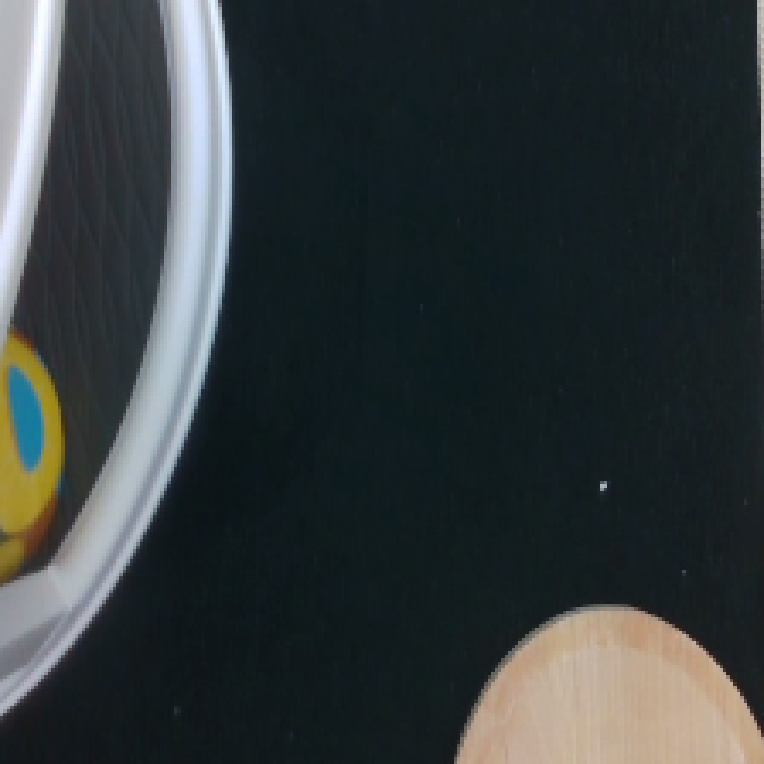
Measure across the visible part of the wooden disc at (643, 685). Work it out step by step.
True size: about 8.7 cm
Opposite edges: (486, 685), (731, 685)
Size in the image = 731 - 486 = 245 px
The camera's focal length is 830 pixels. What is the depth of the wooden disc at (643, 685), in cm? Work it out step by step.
Distance = focal length * true size / size in the image = 830 * 8.7 / 245 = 29.5 cm
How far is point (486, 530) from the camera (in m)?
0.304
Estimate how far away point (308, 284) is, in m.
0.305
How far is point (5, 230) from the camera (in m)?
0.147
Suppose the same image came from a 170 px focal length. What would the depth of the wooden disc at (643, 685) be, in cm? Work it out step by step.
Distance = focal length * true size / size in the image = 170 * 8.7 / 245 = 6.0 cm
